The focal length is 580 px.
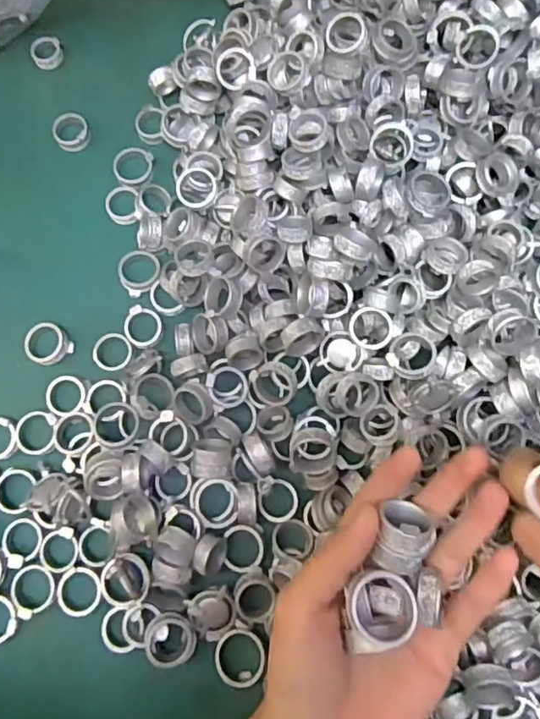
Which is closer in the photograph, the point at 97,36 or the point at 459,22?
the point at 459,22

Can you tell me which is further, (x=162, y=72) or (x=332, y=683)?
(x=162, y=72)

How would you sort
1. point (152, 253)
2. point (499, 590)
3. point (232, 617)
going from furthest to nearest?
1. point (152, 253)
2. point (232, 617)
3. point (499, 590)

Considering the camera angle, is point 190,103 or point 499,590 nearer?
point 499,590

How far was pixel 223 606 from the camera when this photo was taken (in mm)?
337

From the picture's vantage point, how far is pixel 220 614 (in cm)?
33.8

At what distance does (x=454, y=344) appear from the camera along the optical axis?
357 mm

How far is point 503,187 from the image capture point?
0.36 metres

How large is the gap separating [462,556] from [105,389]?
0.23 m

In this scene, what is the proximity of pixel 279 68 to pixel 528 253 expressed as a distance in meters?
0.20

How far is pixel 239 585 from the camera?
0.34 metres

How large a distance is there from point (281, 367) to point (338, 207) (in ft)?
0.34

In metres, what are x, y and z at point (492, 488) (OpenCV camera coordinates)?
(0.092, 0.052, 0.254)

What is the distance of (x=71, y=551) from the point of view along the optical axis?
354mm

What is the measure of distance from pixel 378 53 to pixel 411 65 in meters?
0.03

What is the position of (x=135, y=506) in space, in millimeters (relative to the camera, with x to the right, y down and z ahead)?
(-77, 82, 338)

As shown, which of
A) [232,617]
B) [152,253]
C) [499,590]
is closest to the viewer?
[499,590]

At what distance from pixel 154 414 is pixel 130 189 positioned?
0.16 m

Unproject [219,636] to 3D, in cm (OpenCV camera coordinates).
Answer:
(-2.9, 15.2, 34.2)

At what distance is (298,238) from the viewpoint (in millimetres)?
341

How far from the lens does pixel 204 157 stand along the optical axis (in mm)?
369

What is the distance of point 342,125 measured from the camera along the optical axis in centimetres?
35.4

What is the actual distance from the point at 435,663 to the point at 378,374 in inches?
5.84
